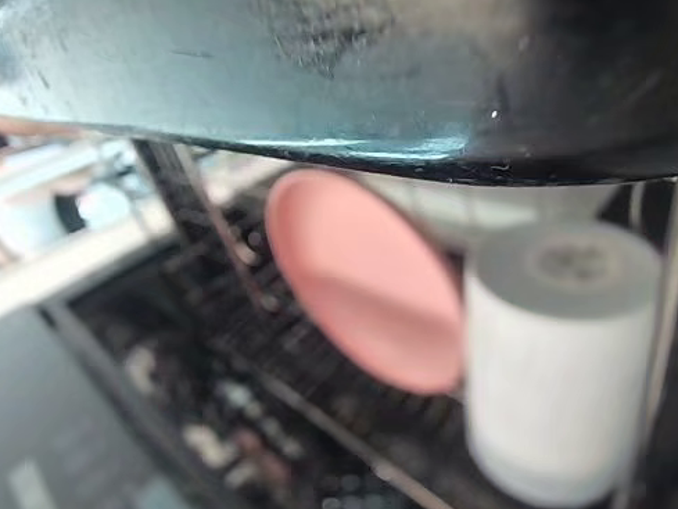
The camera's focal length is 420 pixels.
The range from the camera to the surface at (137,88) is four inches.
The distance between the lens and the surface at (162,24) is three inches.
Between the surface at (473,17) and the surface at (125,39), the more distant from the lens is the surface at (125,39).
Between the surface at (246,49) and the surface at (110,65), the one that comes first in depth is the surface at (246,49).
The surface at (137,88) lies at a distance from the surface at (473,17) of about three inches.
